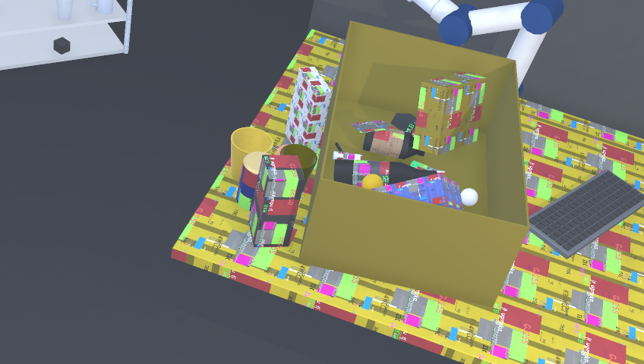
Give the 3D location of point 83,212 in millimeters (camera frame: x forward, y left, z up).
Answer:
(3096, 778, -100)

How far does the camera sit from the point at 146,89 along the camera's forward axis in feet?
12.065

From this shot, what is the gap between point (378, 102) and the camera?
2.342 meters

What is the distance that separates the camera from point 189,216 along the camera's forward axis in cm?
318.3

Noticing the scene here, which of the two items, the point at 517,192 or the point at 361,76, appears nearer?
the point at 517,192

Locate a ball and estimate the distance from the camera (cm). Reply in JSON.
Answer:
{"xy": [469, 196], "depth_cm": 210.1}

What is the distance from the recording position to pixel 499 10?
2.205 m

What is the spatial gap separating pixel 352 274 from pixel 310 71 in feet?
1.563

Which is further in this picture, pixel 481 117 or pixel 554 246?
pixel 481 117

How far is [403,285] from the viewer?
1892mm

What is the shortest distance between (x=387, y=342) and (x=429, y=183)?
4.082 ft

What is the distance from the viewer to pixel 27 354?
2.632 m

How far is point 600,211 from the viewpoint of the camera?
2187mm

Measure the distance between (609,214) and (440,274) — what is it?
1.802ft

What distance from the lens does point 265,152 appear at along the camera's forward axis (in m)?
1.979

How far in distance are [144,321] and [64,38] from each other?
1.426 meters

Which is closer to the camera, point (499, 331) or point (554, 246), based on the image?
point (499, 331)

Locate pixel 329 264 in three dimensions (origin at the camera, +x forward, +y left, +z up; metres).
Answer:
(1.880, -0.014, -0.163)

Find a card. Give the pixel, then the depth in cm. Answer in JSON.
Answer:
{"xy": [372, 126], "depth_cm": 216.9}
